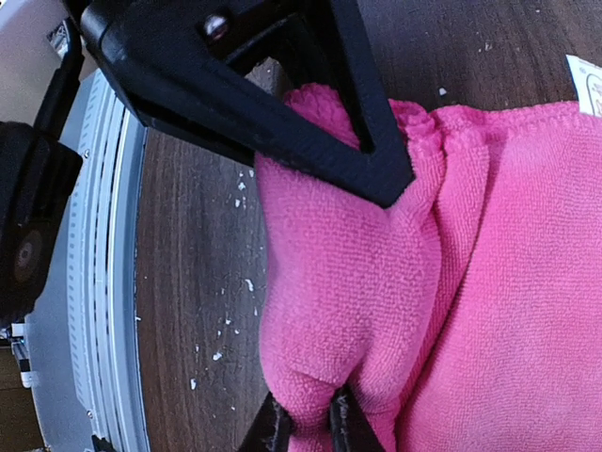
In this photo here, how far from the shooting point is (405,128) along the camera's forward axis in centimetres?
9.1

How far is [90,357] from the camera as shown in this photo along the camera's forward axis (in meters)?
0.248

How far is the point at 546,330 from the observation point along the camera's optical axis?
0.243 feet

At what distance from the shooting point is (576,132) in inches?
2.87

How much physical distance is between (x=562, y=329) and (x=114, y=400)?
32.4 cm

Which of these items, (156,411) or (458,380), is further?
(156,411)

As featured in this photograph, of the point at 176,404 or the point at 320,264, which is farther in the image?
the point at 176,404

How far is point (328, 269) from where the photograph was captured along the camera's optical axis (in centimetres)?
7.6

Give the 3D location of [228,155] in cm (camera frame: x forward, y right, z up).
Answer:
(9.4, -2.4, 2.1)

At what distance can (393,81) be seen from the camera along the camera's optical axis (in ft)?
0.381

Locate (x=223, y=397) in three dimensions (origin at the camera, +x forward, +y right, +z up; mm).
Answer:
(151, -44, -93)

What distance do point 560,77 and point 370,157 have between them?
8.3cm

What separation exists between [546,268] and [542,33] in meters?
0.088

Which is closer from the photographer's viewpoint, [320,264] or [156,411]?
[320,264]

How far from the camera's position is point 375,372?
7.8 cm

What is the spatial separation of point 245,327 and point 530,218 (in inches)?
5.03

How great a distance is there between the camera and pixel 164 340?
0.594ft

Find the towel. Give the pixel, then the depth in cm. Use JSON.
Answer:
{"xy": [527, 283], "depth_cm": 8.0}
